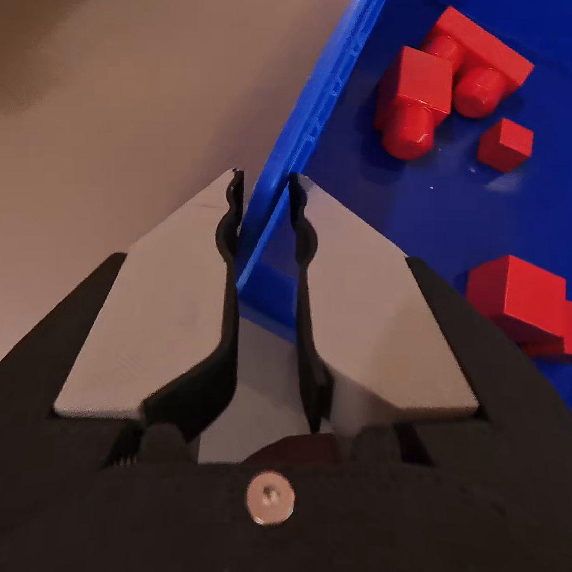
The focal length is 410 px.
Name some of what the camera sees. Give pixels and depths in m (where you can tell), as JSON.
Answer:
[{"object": "small cube", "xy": [505, 144], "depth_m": 0.235}, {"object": "blue box", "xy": [350, 64]}]

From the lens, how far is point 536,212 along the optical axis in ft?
0.826

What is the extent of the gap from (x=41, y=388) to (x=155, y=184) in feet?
0.557

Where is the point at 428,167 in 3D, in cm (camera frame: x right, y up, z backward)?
(8.5, 7.4, -24.4)

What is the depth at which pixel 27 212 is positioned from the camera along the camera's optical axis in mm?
202

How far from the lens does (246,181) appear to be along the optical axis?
22.7cm

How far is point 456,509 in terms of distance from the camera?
55mm

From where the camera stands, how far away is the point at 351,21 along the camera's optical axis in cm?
12.1

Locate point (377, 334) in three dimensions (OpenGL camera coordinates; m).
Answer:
(0.016, -0.008, -0.079)

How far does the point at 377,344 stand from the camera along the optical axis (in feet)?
0.255

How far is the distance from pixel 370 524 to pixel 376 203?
0.647 ft

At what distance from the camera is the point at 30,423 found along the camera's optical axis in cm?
6.4

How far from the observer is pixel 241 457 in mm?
195
